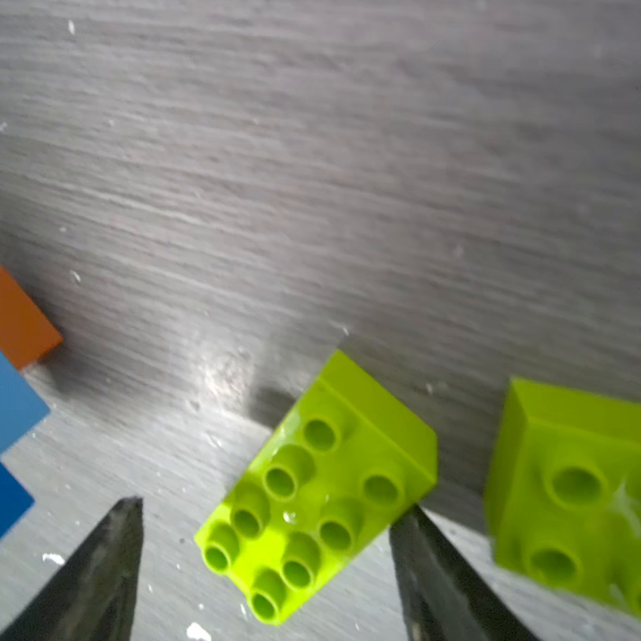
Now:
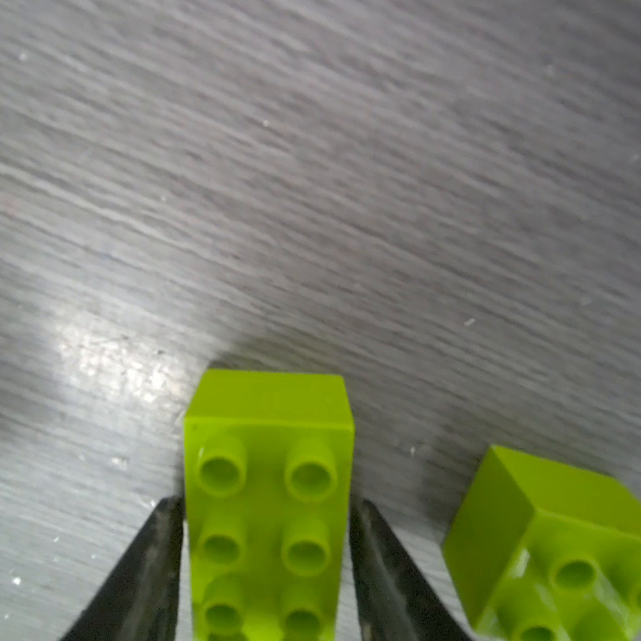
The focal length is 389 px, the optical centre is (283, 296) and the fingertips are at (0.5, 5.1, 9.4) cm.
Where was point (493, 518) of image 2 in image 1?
[506, 444]
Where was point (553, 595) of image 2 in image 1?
[558, 510]
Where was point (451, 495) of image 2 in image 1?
[479, 435]
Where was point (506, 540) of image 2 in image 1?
[511, 459]
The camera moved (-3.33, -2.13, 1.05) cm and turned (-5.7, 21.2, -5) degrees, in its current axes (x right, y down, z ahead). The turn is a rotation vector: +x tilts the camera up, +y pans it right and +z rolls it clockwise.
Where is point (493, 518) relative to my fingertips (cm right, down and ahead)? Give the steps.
Same point in image 1: (506, 444)
Lens distortion: small
Corrected for the turn = (506, 444) rotated by (5.7, -21.2, 5) degrees = (329, 397)
Parallax in x = 329 - 493 = -164 px
Pixels from centre = 329 - 283 = 46 px
Depth = (focal length * move right - pixels from centre * move ahead) / parallax = (389 * (-3.33) - 46 * 1.05) / (-164) = (-1295.37 - 48.3) / (-164) = -1343.67 / (-164) = 8.2 cm
Right of the camera: about 4.5 cm
Down from the camera: about 4.4 cm
From the fingertips = (right, down, depth) - fingertips = (4.5, 4.4, 8.2) - (0.5, 5.1, 9.4) = (4.0, -0.7, -1.2) cm
Between the fingers? maybe
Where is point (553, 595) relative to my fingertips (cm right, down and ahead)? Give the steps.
Same point in image 1: (558, 510)
Lens distortion: small
Corrected for the turn = (558, 510) rotated by (5.7, -21.2, 5) degrees = (360, 448)
Parallax in x = 360 - 553 = -193 px
Pixels from centre = 360 - 283 = 77 px
Depth = (focal length * move right - pixels from centre * move ahead) / parallax = (389 * (-3.33) - 77 * 1.05) / (-193) = (-1295.37 - 80.85) / (-193) = -1376.22 / (-193) = 7.1 cm
Right of the camera: about 5.0 cm
Down from the camera: about 5.1 cm
From the fingertips = (right, down, depth) - fingertips = (5.0, 5.1, 7.1) - (0.5, 5.1, 9.4) = (4.5, 0.0, -2.3) cm
Between the fingers? maybe
